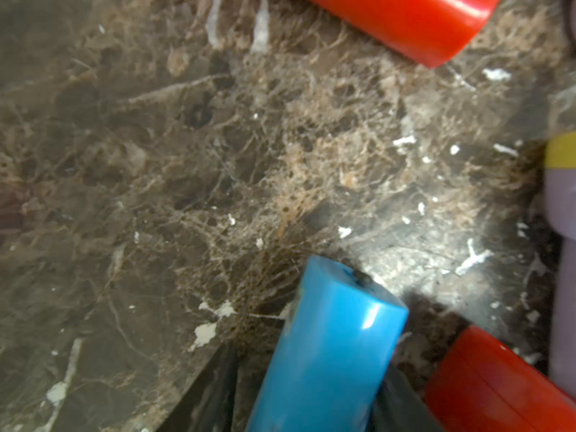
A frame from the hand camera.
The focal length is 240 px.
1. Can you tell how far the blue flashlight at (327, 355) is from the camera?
6.1 centimetres
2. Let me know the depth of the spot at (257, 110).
9.0 centimetres
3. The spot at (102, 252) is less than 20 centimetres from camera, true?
yep
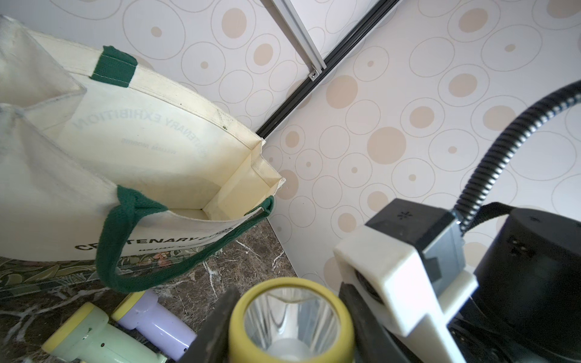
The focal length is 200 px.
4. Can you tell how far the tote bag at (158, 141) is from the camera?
33.3 centimetres
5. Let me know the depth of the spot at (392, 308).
7.3 centimetres
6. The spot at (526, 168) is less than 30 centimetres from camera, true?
nope
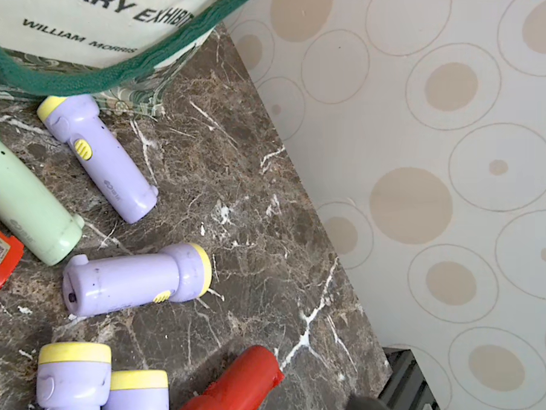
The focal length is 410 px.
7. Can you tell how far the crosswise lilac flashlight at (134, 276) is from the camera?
28.5 centimetres
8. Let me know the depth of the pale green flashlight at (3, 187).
22.9 centimetres
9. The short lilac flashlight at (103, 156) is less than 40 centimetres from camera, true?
yep
